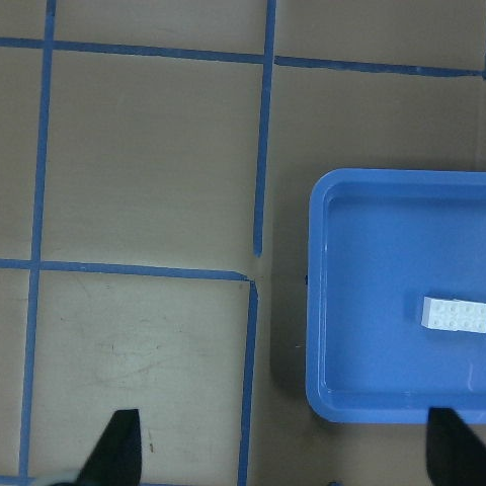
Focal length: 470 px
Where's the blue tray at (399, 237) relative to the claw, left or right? Right.
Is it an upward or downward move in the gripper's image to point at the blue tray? Up.
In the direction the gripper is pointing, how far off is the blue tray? Approximately 0.370 m.
